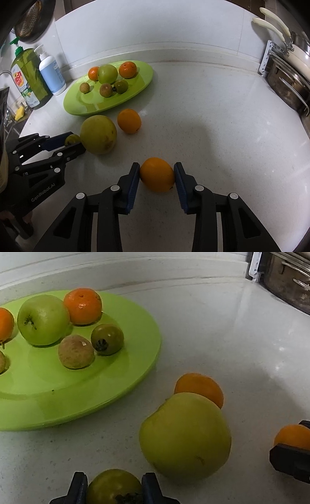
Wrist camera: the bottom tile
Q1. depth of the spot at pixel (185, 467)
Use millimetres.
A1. 107

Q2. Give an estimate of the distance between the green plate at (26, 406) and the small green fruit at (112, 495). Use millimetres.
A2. 92

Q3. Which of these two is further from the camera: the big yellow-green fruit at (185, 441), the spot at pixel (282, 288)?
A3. spot at pixel (282, 288)

